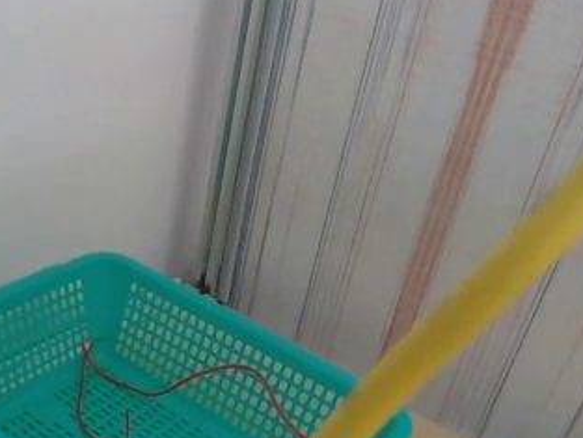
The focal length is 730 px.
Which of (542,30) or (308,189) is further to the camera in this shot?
(308,189)

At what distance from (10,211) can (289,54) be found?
1.120 feet

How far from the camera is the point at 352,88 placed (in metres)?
0.787

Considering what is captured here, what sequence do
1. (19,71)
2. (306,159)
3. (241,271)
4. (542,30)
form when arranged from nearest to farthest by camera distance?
(19,71) → (542,30) → (306,159) → (241,271)

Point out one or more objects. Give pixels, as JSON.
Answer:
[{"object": "yellow cable", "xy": [487, 271]}]

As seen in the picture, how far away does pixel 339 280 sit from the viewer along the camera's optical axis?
2.792ft

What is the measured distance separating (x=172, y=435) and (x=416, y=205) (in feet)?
1.128

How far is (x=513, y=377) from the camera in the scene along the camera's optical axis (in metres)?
0.770

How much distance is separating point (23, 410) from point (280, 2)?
0.495m

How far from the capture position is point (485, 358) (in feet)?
2.561

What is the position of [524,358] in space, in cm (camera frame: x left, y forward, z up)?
(-23.2, 75.9, -14.2)

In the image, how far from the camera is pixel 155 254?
36.61 inches

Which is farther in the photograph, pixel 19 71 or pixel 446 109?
pixel 446 109

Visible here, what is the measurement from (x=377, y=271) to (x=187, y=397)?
26.5cm

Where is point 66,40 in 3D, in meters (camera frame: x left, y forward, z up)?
(0.210, 0.673, 0.167)

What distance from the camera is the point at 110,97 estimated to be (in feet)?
2.462

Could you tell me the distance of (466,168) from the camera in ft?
2.450

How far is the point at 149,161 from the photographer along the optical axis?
84.7 centimetres
